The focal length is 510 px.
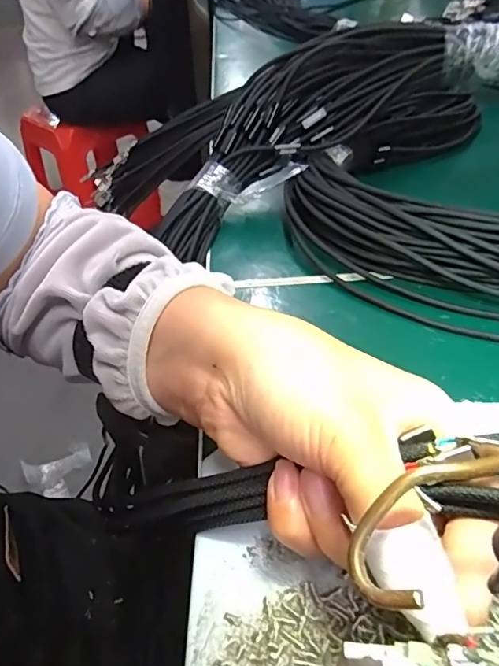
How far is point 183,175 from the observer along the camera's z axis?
0.549 m

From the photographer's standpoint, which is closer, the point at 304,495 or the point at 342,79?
the point at 304,495

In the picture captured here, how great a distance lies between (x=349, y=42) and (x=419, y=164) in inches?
4.74

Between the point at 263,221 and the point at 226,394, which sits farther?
the point at 263,221

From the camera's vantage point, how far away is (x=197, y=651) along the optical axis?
0.562 ft

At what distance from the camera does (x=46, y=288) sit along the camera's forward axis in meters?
0.236

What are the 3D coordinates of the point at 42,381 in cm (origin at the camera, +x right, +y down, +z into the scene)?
(-48.4, 11.5, 113.2)

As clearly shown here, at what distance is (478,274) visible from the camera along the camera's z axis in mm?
314

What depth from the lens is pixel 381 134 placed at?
442 millimetres

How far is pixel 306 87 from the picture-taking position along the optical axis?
399 mm

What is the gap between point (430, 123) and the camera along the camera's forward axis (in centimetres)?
46.5

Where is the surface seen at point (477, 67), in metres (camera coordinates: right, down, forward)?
(0.158, -0.187, 0.389)

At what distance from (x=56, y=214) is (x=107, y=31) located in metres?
1.169

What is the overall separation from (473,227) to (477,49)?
15.9 centimetres

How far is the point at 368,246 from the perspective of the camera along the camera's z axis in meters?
0.336

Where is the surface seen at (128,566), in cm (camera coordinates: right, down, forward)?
(-9.4, 18.0, 37.8)

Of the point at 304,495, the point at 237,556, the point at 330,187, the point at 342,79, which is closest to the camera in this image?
the point at 304,495

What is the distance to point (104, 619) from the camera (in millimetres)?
357

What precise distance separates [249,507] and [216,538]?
0.026 meters

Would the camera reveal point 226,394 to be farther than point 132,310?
No

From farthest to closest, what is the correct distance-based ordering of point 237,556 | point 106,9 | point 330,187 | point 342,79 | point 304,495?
point 106,9, point 342,79, point 330,187, point 237,556, point 304,495

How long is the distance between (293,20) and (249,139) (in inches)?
22.18

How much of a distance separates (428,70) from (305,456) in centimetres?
34.2
